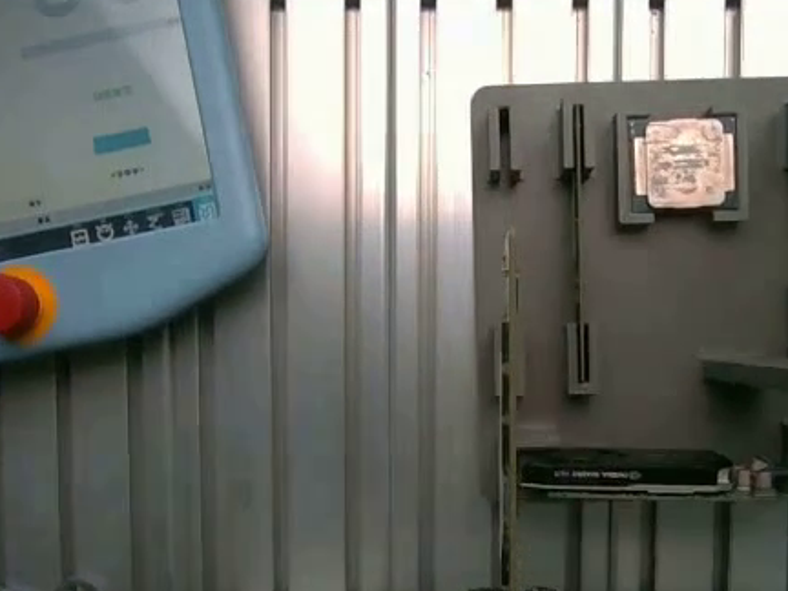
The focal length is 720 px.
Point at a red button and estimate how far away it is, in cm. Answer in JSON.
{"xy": [0, 303], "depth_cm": 32.7}
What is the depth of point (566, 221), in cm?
37.0
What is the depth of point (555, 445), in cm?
34.6
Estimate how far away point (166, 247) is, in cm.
34.5
